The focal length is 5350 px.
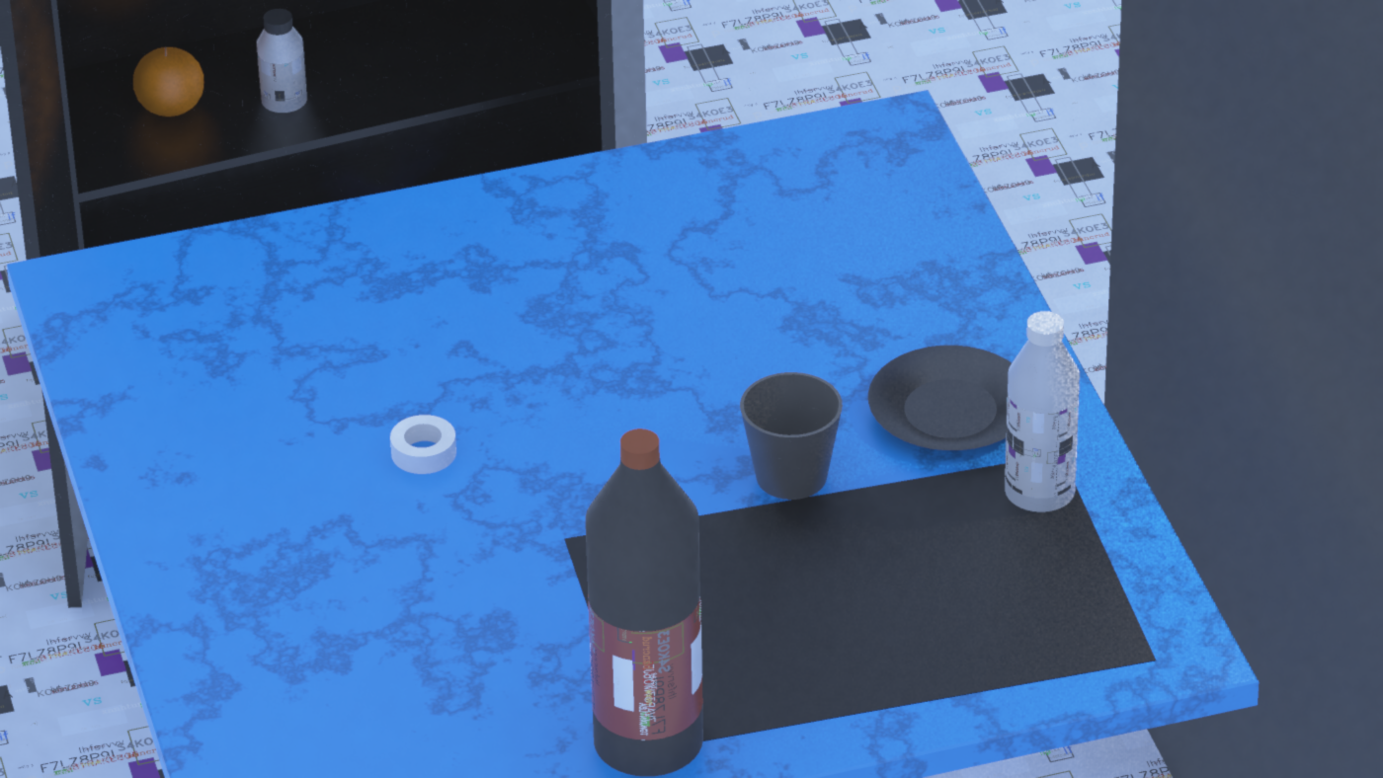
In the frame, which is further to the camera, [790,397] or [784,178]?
[784,178]

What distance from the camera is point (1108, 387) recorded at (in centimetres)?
525.2

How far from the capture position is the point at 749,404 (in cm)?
449.8

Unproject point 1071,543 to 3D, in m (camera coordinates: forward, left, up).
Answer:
(4.457, -0.316, -0.129)

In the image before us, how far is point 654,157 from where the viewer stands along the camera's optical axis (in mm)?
4880

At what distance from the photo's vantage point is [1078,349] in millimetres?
5821

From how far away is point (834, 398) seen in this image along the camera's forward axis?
14.740ft

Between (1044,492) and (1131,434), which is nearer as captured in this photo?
(1044,492)

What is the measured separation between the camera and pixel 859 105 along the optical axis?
493.7cm

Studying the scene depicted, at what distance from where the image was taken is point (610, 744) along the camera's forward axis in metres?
4.242

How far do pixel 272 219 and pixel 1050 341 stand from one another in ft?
2.637

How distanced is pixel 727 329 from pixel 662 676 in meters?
0.577

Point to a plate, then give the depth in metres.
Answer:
(942,397), 4.602 metres

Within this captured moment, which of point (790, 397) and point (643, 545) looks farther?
point (790, 397)

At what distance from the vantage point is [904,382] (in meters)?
4.610

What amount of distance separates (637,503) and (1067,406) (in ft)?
1.605

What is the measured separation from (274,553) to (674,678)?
0.442 metres

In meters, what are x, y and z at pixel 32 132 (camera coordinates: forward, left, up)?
(5.189, 0.639, 0.248)
